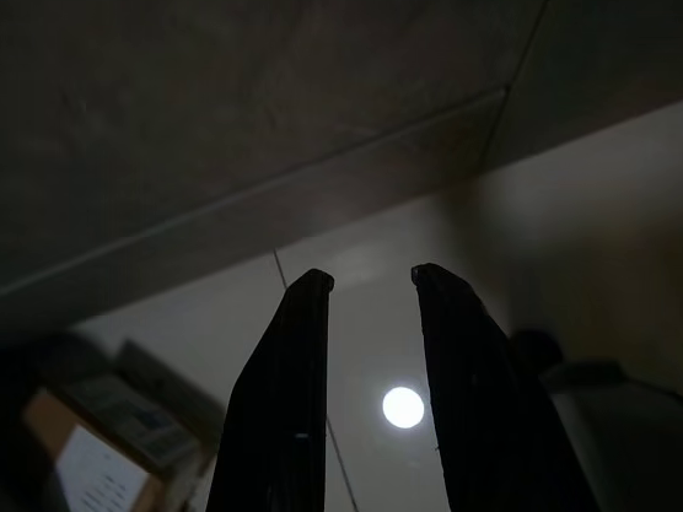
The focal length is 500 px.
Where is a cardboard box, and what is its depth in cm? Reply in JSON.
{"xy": [123, 457], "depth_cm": 54.1}
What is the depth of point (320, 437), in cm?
7.0
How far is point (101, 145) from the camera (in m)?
0.25
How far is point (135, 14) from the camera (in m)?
0.17
